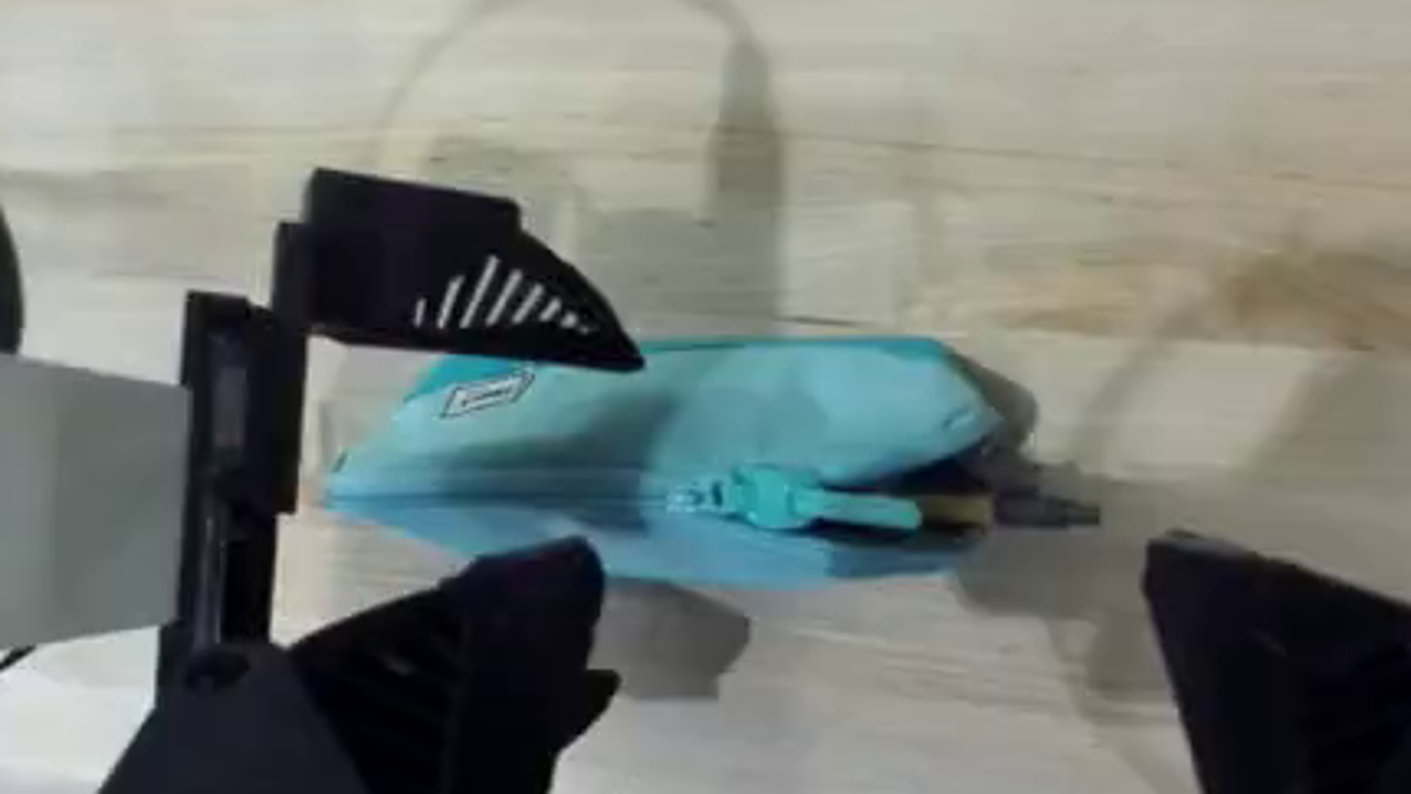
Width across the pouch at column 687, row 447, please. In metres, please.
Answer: Probably around 0.085m.
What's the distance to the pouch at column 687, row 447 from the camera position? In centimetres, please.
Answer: 37.7cm from the camera.
